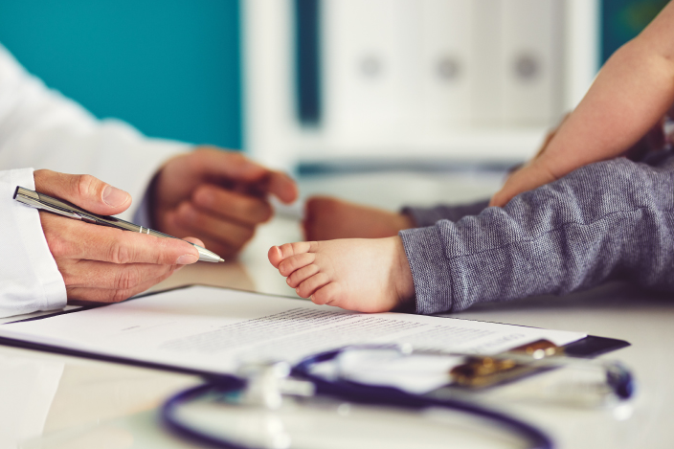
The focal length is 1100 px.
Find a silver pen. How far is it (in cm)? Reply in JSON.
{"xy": [95, 217], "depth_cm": 69.7}
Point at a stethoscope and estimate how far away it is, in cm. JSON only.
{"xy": [347, 390], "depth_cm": 49.0}
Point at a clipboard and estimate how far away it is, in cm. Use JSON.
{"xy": [574, 347], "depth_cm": 58.4}
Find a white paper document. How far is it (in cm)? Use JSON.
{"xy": [259, 334], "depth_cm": 61.0}
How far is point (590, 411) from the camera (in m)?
0.494
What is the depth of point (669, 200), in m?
0.676
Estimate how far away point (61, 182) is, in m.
0.697
